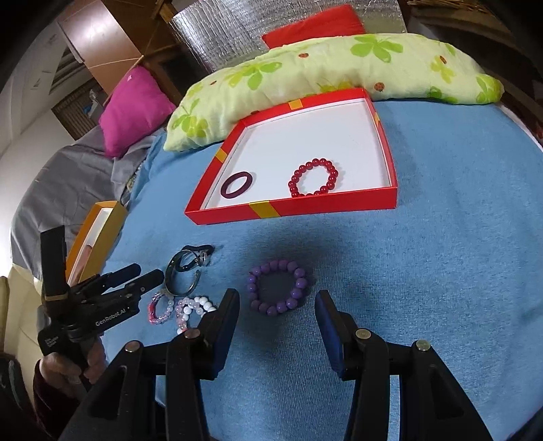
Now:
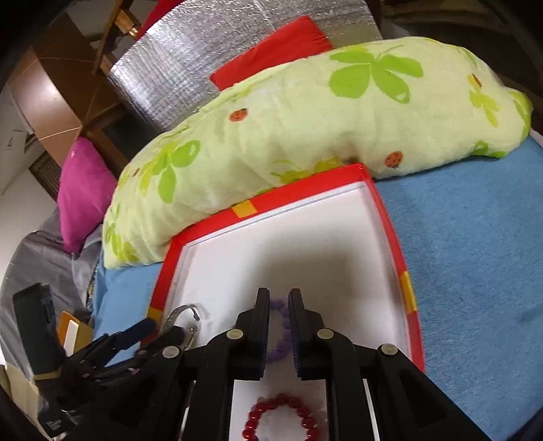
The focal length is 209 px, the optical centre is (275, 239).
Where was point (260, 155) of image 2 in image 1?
[313, 73]
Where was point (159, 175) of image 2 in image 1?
[249, 76]
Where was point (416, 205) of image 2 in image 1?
[391, 109]
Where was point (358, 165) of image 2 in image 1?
[361, 88]
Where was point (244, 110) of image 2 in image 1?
[307, 54]
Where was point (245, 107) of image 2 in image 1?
[307, 53]
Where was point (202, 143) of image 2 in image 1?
[282, 63]
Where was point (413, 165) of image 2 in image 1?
[390, 91]
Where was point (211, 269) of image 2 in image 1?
[270, 131]
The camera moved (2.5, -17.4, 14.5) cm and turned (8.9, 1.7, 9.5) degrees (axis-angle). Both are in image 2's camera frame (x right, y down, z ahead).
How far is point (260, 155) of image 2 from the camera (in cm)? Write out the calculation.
In image 1: (313, 73)
Lens distortion: too large to triangulate
Depth: about 16.4 cm
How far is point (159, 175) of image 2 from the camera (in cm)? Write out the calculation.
In image 1: (249, 76)
Lens distortion: too large to triangulate
Depth: about 20.0 cm
